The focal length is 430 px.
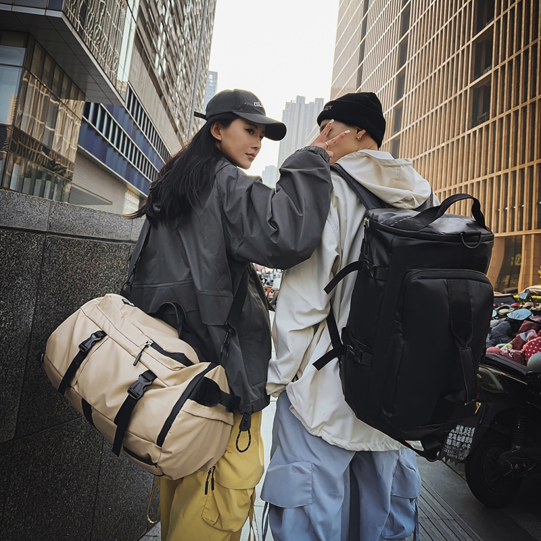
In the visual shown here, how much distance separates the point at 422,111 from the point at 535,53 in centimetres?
1502

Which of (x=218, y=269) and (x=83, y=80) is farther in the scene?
(x=83, y=80)

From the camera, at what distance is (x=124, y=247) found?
215cm

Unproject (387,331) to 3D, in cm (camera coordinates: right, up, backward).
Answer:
(30, -16, -112)

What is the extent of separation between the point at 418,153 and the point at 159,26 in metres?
24.8

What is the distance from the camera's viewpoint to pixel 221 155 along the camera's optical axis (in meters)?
1.48

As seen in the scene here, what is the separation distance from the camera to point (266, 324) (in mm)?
1496

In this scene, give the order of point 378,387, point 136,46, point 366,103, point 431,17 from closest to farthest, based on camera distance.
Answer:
point 378,387 → point 366,103 → point 136,46 → point 431,17

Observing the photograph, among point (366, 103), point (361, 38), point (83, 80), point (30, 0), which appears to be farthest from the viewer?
point (361, 38)

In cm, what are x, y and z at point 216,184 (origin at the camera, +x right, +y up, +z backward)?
(-17, 27, -138)

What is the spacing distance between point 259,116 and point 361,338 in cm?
83

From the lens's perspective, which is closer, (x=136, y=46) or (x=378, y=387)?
(x=378, y=387)

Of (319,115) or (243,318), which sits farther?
(319,115)

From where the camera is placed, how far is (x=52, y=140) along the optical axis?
1509 cm

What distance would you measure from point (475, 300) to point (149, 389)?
35.2 inches

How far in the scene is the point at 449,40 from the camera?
37188 mm

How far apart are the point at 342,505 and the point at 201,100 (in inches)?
3212

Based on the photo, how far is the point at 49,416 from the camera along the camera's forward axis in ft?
5.44

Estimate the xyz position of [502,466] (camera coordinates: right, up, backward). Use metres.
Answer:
(1.60, -1.35, -2.99)

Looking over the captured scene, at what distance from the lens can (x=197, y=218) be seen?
1.38 metres

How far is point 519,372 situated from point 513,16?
1327 inches

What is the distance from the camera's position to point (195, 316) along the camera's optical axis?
1363 mm

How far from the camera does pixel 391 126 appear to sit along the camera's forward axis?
156ft
